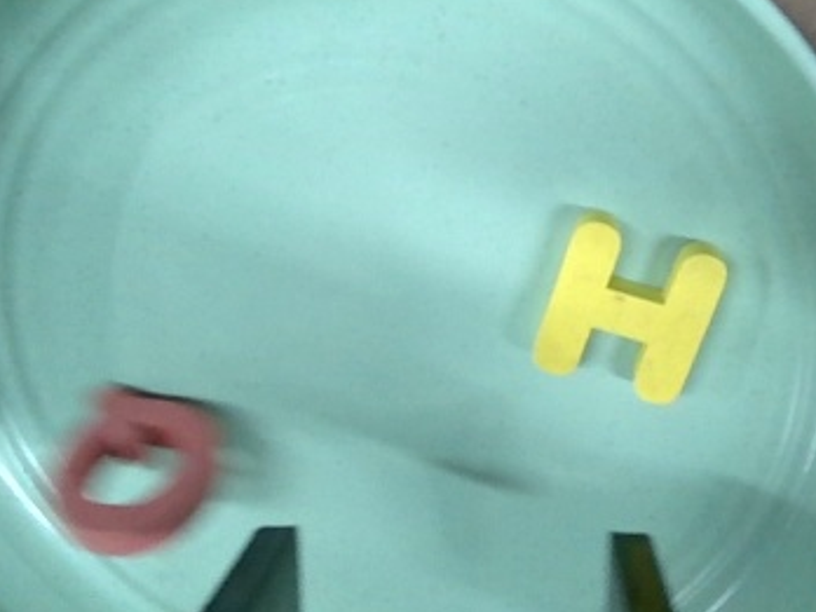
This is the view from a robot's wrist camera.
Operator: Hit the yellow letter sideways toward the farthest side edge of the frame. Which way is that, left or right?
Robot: left
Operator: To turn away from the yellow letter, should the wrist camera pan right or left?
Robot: left
